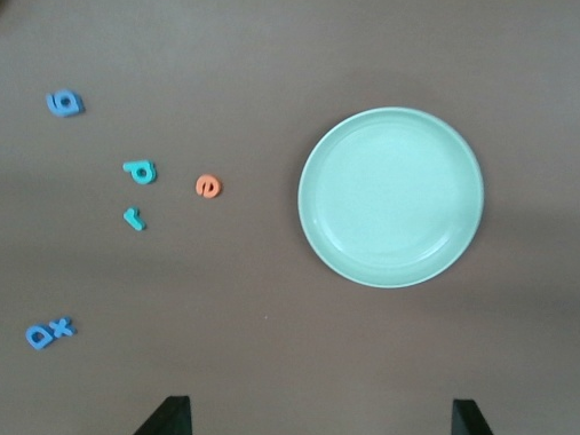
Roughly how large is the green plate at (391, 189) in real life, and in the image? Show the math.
Real size ~ 19.9 cm
Opposite edges: (299, 197), (483, 197)
Size in pixels = 483 - 299 = 184 px
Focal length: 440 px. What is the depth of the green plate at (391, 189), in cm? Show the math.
Distance from the camera = focal length * real size / size in pixels = 440 * 19.9 / 184 = 47.6 cm
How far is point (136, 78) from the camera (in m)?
0.47
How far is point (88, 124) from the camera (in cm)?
48.9
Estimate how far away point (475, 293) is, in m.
0.54
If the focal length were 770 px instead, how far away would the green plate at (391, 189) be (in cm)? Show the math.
Distance from the camera = focal length * real size / size in pixels = 770 * 19.9 / 184 = 83.3 cm
